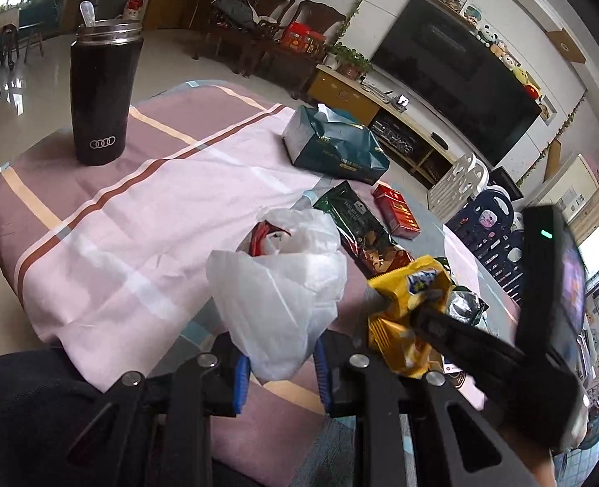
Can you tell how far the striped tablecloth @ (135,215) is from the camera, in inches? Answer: That's 7 in.
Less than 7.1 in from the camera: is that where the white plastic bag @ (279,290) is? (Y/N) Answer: Y
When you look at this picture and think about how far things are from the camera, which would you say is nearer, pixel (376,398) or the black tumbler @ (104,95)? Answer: Should be pixel (376,398).
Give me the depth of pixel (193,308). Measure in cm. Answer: Pixel (193,308) sits about 17 cm away.
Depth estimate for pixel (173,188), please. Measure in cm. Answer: Approximately 23 cm.
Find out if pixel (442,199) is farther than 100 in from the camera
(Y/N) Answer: N
